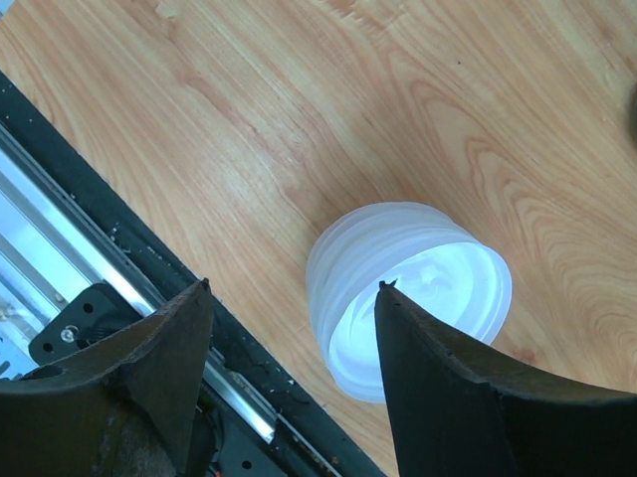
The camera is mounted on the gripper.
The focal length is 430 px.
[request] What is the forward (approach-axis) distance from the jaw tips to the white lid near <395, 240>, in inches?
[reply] Approximately 1.3 in
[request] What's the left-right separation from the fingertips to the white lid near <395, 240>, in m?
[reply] Right: 0.042 m
